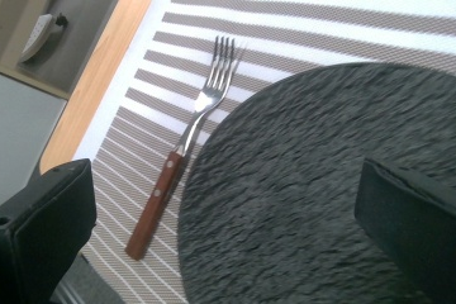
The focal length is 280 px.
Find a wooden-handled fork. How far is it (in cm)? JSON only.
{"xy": [194, 127], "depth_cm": 24.2}
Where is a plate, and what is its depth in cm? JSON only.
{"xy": [319, 190], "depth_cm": 17.3}
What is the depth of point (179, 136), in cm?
25.0
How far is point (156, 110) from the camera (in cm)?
27.0
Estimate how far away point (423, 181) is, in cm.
7.1
